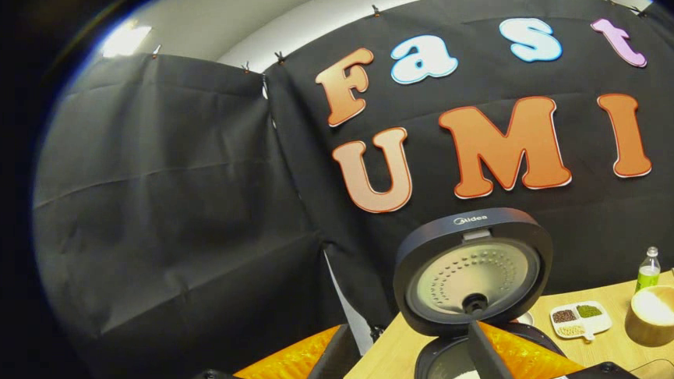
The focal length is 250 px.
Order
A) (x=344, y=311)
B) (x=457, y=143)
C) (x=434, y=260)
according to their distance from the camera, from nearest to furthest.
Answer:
(x=434, y=260), (x=457, y=143), (x=344, y=311)

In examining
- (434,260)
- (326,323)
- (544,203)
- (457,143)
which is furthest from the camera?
(326,323)

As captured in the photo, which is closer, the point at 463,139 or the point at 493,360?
the point at 493,360

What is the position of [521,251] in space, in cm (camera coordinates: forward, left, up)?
(24.5, -23.3, -8.6)

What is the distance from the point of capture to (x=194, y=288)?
0.582m

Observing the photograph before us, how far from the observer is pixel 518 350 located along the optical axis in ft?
0.229

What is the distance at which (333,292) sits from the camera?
1.091m

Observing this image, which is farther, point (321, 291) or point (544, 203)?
point (321, 291)

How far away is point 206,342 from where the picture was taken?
1.707 feet

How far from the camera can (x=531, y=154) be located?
20.70 inches

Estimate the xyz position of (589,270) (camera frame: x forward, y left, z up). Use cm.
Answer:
(40.9, -73.1, -25.4)

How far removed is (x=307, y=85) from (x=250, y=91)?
291mm

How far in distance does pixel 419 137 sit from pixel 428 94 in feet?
0.564

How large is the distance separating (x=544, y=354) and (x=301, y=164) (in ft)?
3.604

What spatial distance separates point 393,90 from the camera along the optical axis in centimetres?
80.8

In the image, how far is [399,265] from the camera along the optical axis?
10.98 inches

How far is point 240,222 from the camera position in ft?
2.721

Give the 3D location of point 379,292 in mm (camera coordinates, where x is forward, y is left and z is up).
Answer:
(1065, -185, -544)

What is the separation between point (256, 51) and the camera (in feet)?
3.971

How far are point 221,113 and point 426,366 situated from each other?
1109mm

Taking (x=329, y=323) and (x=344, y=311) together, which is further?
(x=344, y=311)

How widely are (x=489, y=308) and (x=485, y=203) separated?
42.0cm

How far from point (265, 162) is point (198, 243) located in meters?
0.495
